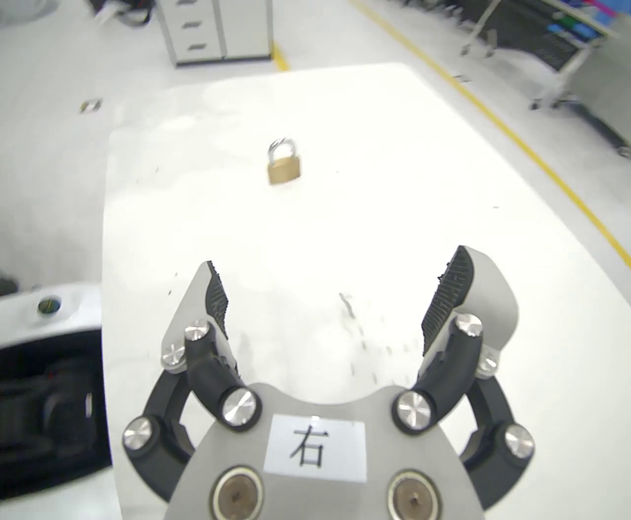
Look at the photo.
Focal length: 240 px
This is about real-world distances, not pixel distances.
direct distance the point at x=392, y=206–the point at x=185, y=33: 2.364m.
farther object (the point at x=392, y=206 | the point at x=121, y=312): The point at x=392, y=206.
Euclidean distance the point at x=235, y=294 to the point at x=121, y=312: 0.120m.
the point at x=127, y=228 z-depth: 0.276m.
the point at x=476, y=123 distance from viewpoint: 1.836m.
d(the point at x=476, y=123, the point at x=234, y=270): 2.311m.
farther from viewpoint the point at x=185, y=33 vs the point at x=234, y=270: The point at x=185, y=33.
